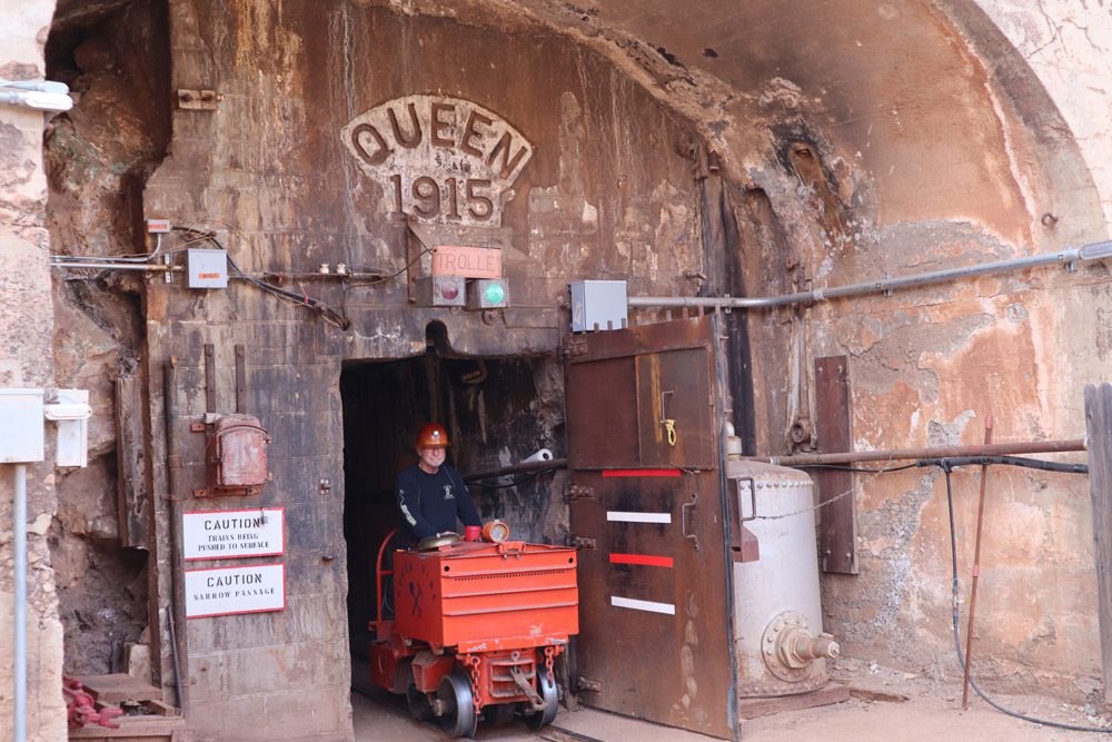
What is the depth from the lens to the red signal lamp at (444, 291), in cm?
766.8
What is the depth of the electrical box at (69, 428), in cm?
500.4
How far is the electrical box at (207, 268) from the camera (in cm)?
701.2
